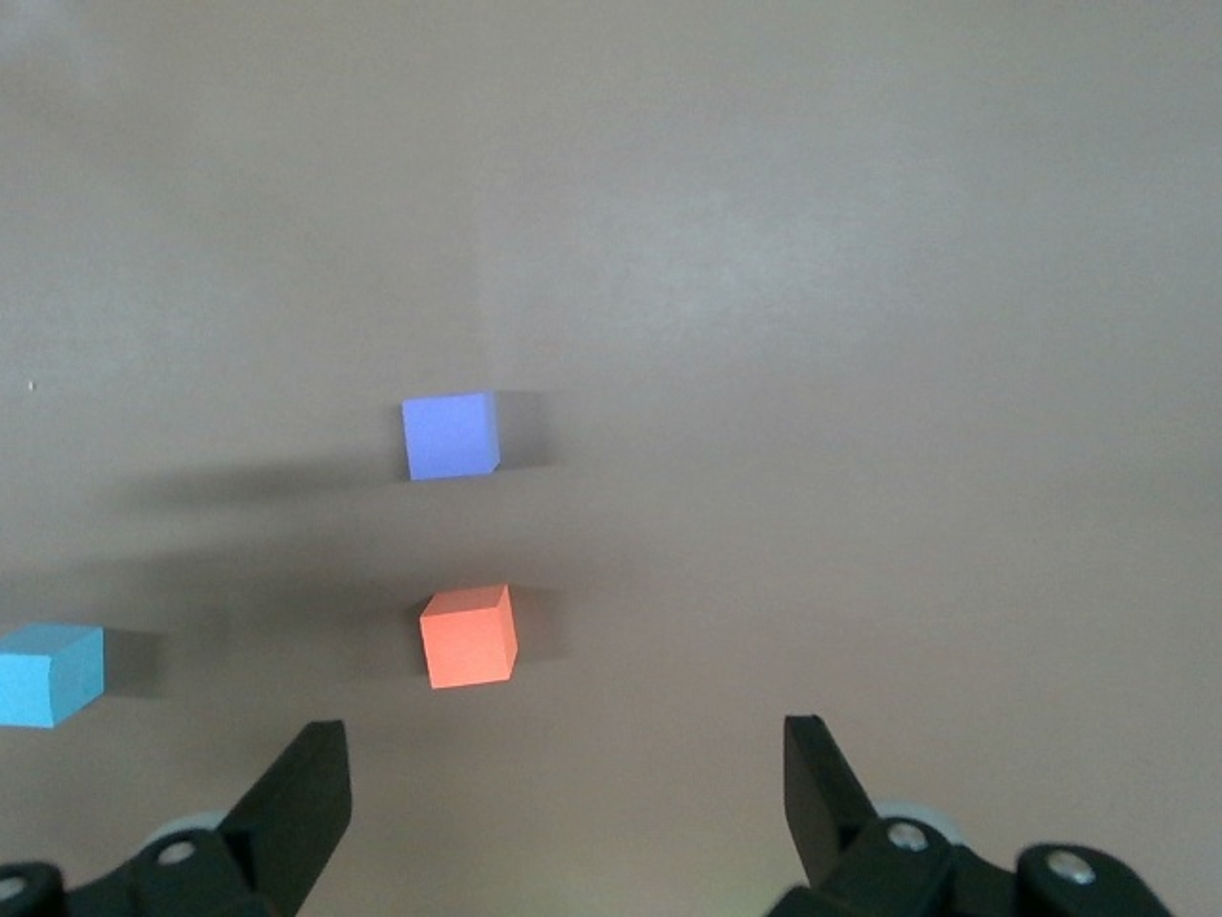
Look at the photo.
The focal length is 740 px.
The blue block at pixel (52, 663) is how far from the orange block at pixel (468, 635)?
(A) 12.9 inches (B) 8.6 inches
A
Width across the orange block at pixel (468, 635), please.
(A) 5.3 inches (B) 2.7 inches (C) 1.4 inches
B
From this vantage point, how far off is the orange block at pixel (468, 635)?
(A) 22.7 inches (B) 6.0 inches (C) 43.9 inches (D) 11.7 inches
A
